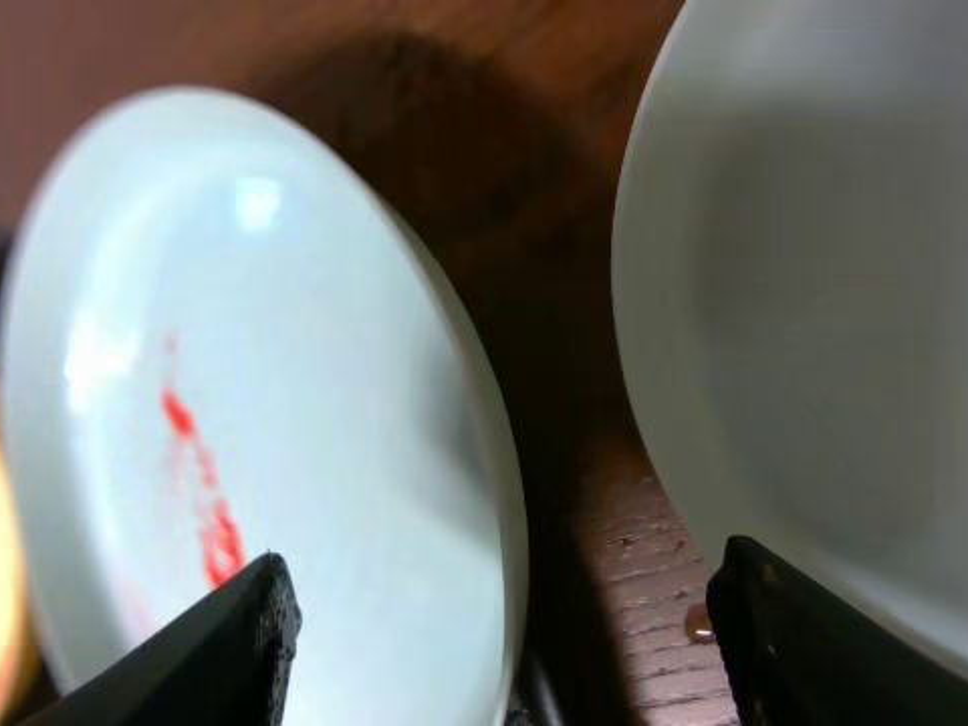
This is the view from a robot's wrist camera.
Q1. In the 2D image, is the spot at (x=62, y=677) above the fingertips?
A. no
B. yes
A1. A

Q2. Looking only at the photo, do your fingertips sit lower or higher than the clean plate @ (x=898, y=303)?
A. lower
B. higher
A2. A

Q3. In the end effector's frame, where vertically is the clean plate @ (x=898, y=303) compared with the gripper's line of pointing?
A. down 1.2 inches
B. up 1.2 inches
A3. B

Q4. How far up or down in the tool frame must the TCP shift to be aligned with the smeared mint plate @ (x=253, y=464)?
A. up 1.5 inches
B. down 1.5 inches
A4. B

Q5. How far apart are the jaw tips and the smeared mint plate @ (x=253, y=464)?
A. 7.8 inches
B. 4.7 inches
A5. B

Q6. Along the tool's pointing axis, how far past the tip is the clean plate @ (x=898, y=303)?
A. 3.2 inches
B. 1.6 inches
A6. B

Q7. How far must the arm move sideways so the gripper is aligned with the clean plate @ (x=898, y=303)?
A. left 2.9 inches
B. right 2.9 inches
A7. B

